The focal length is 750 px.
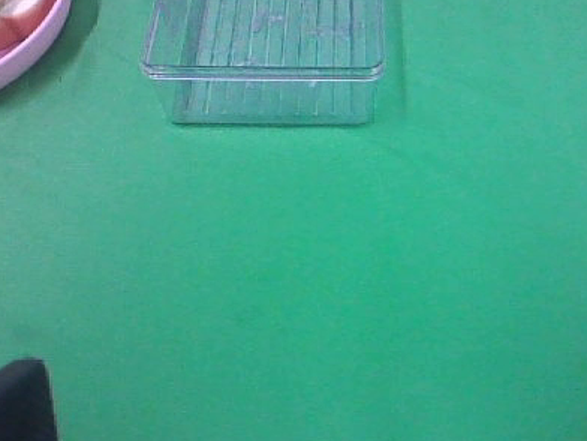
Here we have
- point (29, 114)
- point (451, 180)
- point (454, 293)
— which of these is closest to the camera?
point (454, 293)

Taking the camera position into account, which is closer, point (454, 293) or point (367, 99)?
point (454, 293)

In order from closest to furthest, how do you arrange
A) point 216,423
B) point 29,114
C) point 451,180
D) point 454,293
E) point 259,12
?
point 216,423 → point 454,293 → point 451,180 → point 29,114 → point 259,12

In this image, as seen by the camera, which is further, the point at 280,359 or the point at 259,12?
the point at 259,12

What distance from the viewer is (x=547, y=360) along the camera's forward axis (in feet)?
1.154

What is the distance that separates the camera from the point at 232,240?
0.397 metres

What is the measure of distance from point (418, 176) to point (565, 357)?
12.4 centimetres

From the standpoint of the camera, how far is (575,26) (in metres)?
0.479

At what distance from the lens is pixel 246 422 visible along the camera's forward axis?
34.2 cm

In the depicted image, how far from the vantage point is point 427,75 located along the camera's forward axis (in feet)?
1.510

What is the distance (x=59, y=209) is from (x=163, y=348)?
106 millimetres

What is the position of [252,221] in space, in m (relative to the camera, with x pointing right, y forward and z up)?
(-0.022, 0.404, 0.000)

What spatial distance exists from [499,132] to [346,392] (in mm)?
182

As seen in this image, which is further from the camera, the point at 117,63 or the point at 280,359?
the point at 117,63

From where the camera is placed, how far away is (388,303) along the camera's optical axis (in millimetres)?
372

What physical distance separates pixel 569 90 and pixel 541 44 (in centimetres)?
4.2

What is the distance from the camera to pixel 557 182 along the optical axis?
41.0cm

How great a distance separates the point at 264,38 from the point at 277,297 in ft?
0.623

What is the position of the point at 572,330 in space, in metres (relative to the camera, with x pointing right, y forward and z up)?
(0.135, 0.359, -0.053)

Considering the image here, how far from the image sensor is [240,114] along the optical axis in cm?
43.9

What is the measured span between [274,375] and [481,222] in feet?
0.451

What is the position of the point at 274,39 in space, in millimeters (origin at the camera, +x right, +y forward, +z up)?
(-12, 482, 117)

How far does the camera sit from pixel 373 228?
397mm
